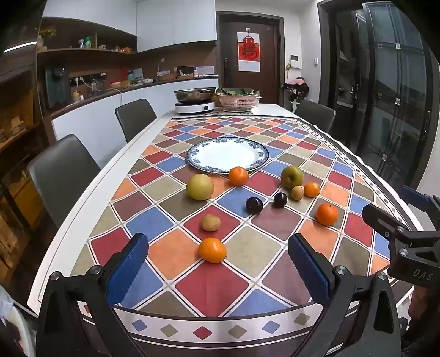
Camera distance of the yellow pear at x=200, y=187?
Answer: 288 mm
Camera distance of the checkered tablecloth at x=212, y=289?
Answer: 179 mm
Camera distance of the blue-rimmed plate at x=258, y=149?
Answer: 459 mm
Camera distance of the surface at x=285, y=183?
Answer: 318 mm
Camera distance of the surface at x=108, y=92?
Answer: 1044 mm
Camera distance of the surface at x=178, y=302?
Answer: 162 mm
